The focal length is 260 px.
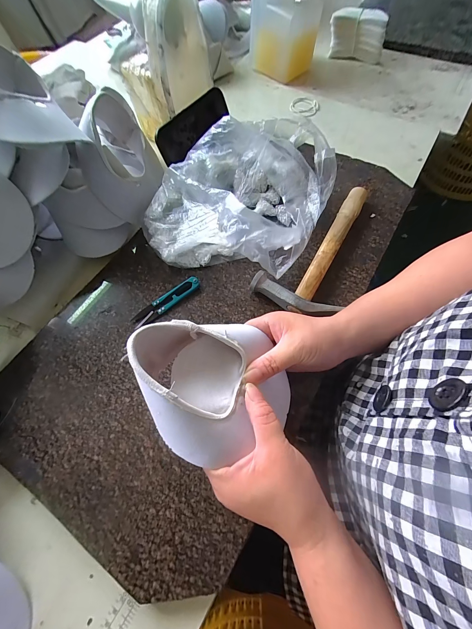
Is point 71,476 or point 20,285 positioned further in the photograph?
point 20,285

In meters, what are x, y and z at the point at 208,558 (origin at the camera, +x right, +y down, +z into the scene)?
(-0.025, 0.226, 0.243)

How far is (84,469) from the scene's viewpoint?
0.28 meters

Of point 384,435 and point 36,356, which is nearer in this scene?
point 384,435

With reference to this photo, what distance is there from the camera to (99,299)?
0.36 metres

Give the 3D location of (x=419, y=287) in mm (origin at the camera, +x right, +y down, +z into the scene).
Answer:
(197, -29, 281)

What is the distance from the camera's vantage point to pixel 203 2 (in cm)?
69.4

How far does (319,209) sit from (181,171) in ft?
0.68

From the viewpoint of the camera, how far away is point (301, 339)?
248mm

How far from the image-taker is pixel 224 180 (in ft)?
1.32

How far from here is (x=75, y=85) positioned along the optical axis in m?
0.59

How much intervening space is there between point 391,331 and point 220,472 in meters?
0.21

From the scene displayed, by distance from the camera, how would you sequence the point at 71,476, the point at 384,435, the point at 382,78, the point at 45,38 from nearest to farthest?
the point at 384,435, the point at 71,476, the point at 382,78, the point at 45,38

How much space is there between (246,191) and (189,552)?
0.43m

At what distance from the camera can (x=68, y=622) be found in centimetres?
24.3

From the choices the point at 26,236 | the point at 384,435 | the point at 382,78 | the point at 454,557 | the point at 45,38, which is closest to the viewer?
the point at 454,557

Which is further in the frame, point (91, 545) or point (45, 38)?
point (45, 38)

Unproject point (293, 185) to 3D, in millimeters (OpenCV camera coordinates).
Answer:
(87, -194, 393)

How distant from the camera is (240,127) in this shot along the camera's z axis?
0.36 m

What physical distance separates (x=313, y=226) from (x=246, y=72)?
0.56 m

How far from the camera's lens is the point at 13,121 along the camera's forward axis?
0.28 meters

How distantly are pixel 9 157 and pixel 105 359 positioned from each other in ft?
0.86

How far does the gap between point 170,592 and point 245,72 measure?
94.6cm
